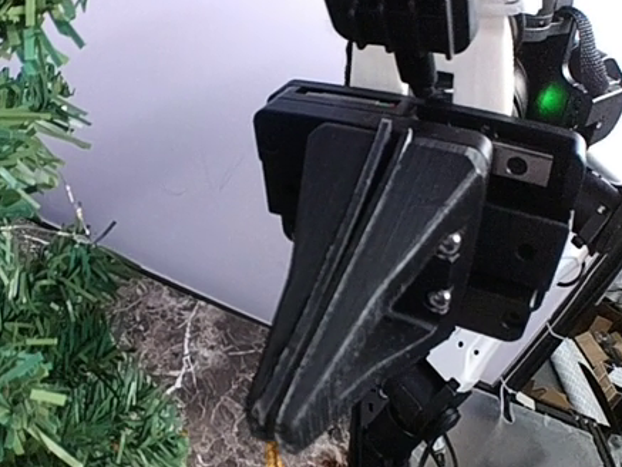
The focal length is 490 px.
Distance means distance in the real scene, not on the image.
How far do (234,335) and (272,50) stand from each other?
369mm

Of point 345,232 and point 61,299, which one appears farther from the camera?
point 61,299

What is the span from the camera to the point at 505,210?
0.438ft

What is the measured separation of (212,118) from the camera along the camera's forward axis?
62.4 centimetres

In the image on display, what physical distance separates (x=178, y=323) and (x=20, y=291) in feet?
1.490

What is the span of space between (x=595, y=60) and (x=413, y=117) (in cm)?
13.0

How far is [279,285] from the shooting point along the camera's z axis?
729 millimetres

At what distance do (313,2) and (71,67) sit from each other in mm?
345

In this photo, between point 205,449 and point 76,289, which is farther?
point 205,449

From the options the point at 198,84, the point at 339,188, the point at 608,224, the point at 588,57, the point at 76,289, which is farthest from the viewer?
the point at 198,84

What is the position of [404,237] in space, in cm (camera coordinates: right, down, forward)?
(2.1, 0.1, 10.9)

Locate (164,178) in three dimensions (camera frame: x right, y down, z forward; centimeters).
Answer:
(-20.6, -7.8, 66.7)

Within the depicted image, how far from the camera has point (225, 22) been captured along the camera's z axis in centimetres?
56.7

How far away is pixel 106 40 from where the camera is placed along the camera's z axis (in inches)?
22.99

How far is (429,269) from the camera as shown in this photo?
12.9 cm

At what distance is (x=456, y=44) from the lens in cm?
10.2

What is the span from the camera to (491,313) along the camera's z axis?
0.148 m
